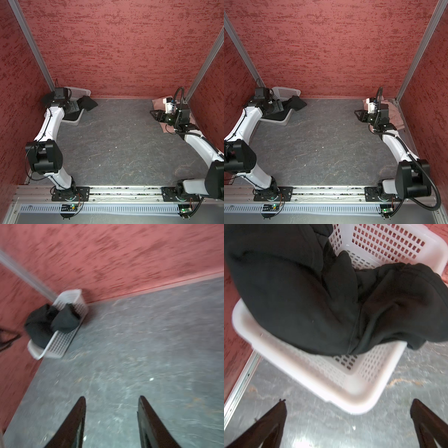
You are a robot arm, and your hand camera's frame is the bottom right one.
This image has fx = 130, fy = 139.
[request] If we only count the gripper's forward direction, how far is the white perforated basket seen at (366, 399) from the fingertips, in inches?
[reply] Approximately 2.7 in
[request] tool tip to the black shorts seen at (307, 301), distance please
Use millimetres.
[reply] Approximately 169 mm
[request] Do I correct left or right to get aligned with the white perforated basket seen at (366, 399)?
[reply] Right
